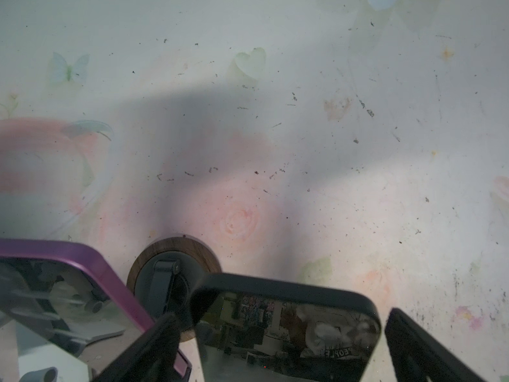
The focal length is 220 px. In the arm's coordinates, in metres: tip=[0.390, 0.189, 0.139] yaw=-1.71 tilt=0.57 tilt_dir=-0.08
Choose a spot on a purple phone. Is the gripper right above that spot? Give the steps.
Purple phone: at (47, 296)
Going straight down, the gripper lands at: (282, 263)
Gap right in the picture ≈ -0.108 m
Gap up in the picture ≈ 0.006 m, after correcting for the viewing angle (in raw pixels, the point is below the landing spot)
Picture right, in the arm's axes = (cos(yaw), sin(yaw)) = (cos(-1.71), sin(-1.71)) = (-0.139, -0.990)
Picture up, in the arm's axes = (-sin(yaw), cos(yaw)) = (0.990, -0.139)
Move = gap right * picture right + gap up * picture up = -0.108 * (-0.139, -0.990) + 0.006 * (0.990, -0.139) = (0.021, 0.106) m
New position = tip + move = (0.390, 0.189) + (0.021, 0.106) = (0.411, 0.295) m
Distance to move = sqrt(0.021^2 + 0.106^2) = 0.108 m
Lined up (within 0.02 m)? 0.108 >= 0.02, so no
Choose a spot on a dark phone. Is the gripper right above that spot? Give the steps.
Dark phone: at (286, 333)
Going straight down, the gripper lands at: (282, 263)
Gap right in the picture ≈ 0.004 m
Gap up in the picture ≈ 0.004 m
Picture right, in the arm's axes = (cos(yaw), sin(yaw)) = (cos(-1.71), sin(-1.71)) = (-0.139, -0.990)
Picture up, in the arm's axes = (-sin(yaw), cos(yaw)) = (0.990, -0.139)
Move = gap right * picture right + gap up * picture up = 0.004 * (-0.139, -0.990) + 0.004 * (0.990, -0.139) = (0.003, -0.005) m
New position = tip + move = (0.390, 0.189) + (0.003, -0.005) = (0.393, 0.184) m
Distance to move = sqrt(0.003^2 + (-0.005)^2) = 0.006 m
Lined up (within 0.02 m)? 0.006 < 0.02, so yes
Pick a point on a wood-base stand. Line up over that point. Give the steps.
Wood-base stand: at (171, 244)
Going straight down, the gripper lands at: (282, 263)
Gap right in the picture ≈ -0.110 m
Gap up in the picture ≈ 0.016 m
Picture right, in the arm's axes = (cos(yaw), sin(yaw)) = (cos(-1.71), sin(-1.71)) = (-0.139, -0.990)
Picture up, in the arm's axes = (-sin(yaw), cos(yaw)) = (0.990, -0.139)
Move = gap right * picture right + gap up * picture up = -0.110 * (-0.139, -0.990) + 0.016 * (0.990, -0.139) = (0.031, 0.107) m
New position = tip + move = (0.390, 0.189) + (0.031, 0.107) = (0.421, 0.296) m
Distance to move = sqrt(0.031^2 + 0.107^2) = 0.111 m
Lined up already (within 0.02 m)? 0.111 >= 0.02, so no
